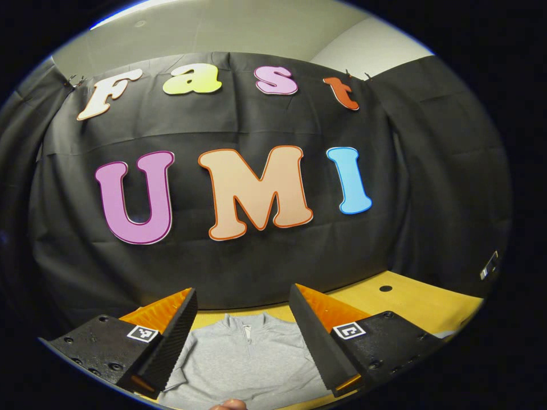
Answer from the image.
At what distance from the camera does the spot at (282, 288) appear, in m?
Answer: 0.582m.
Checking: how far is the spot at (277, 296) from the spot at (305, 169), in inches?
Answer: 20.2in.
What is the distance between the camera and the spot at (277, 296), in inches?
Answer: 22.9in.
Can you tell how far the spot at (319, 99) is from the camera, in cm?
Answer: 67.2cm.
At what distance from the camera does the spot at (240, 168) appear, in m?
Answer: 0.535m.
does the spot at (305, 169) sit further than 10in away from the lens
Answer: Yes.
